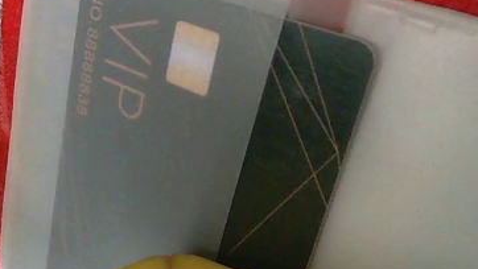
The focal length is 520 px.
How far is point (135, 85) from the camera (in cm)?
10.0
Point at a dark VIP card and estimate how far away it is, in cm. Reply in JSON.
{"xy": [321, 71], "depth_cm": 7.8}
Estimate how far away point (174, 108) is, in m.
0.095
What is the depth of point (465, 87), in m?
0.069
